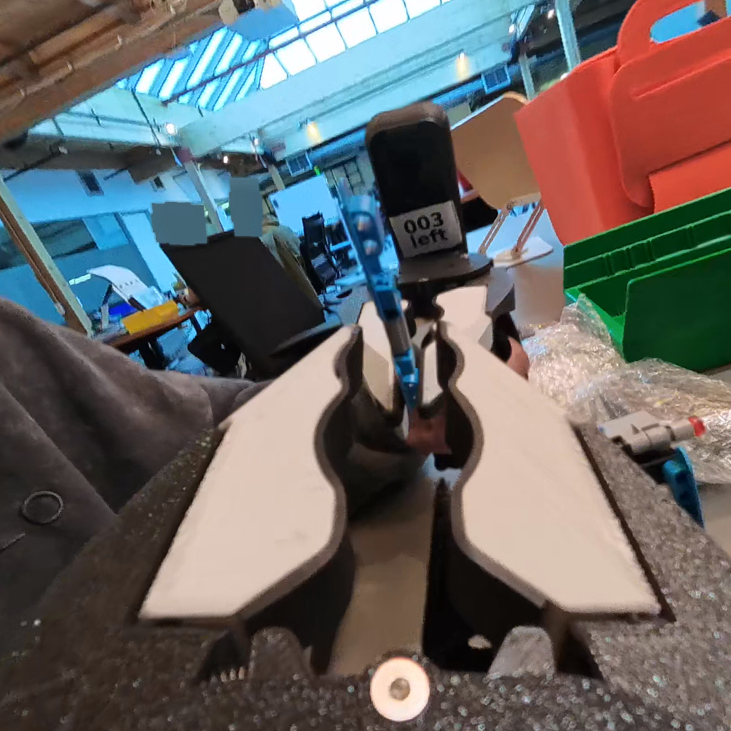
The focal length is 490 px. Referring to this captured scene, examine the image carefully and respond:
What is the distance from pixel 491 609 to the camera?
69mm

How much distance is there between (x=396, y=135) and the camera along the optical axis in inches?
10.04

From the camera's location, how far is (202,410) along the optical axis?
44.0 cm

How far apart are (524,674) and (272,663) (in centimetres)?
2.9

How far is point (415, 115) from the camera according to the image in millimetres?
249

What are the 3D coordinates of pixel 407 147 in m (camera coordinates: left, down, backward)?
(-0.024, -0.115, -0.259)

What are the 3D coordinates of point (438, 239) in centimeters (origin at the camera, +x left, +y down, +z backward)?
(-4.6, -7.6, -29.6)

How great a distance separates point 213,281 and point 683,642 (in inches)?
51.73

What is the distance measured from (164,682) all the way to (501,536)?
46 mm

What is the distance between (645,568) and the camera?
64 millimetres

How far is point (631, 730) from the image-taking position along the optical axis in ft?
0.148

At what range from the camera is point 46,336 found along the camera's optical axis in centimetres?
37.4

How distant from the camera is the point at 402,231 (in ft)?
0.966

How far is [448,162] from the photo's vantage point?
26.1cm

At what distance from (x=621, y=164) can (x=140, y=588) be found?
0.618m

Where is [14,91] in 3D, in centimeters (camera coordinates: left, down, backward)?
(312.5, -247.0, -477.3)
